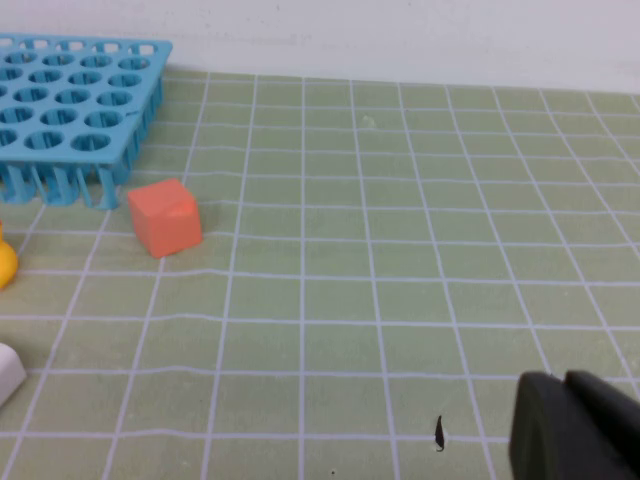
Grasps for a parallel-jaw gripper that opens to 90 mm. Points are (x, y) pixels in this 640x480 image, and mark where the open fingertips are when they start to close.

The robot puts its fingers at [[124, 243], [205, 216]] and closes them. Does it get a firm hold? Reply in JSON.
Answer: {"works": true}

